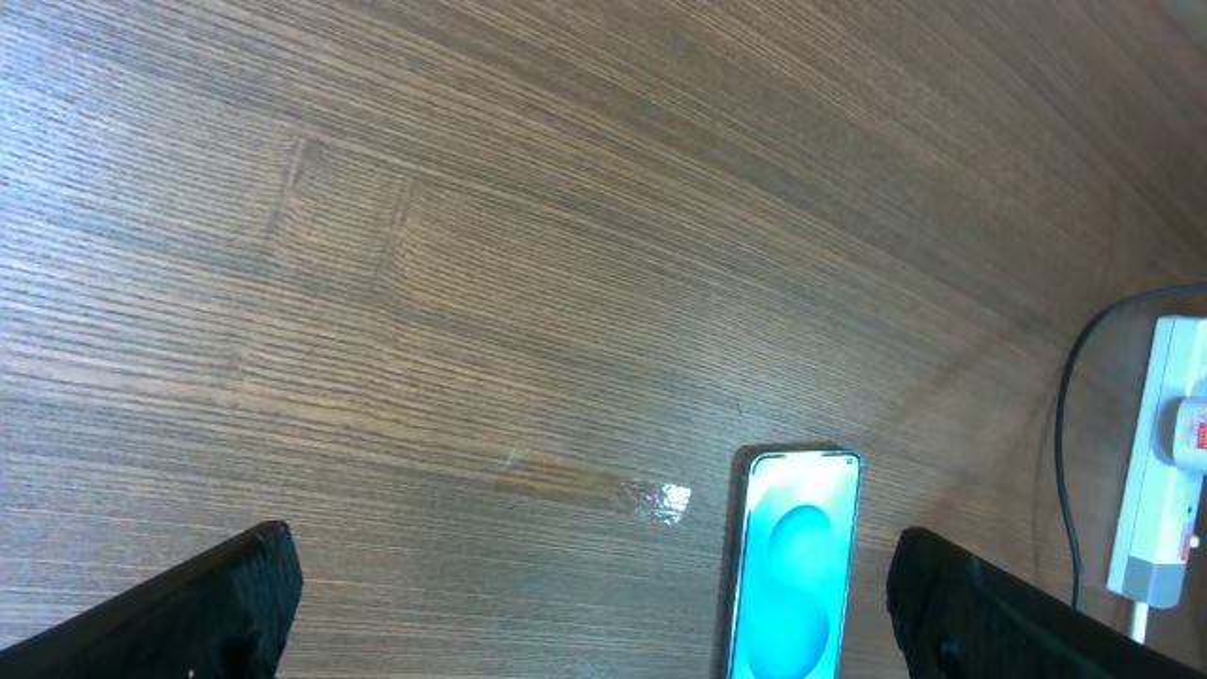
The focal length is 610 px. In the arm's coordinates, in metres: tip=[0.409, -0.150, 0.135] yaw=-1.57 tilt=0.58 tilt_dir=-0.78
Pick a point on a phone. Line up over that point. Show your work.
Phone: at (798, 508)
Spot straight below the gripper: (436, 408)
Error right in the picture ~ 0.171 m
Error up in the picture ~ -0.058 m
Picture right, in the arm's axes = (cos(yaw), sin(yaw)) = (cos(-1.57), sin(-1.57)) = (0.001, -1.000)
Picture up, in the arm's axes = (-sin(yaw), cos(yaw)) = (1.000, 0.001)
Move = error right * picture right + error up * picture up = 0.171 * (0.001, -1.000) + (-0.058) * (1.000, 0.001) = (-0.058, -0.171) m
Goal = tip + move = (0.409, -0.150) + (-0.058, -0.171) = (0.351, -0.321) m
Length of the move = sqrt((-0.058)**2 + (-0.171)**2) = 0.181 m
Lined up already (within 0.02 m)? 0.181 >= 0.02, so no
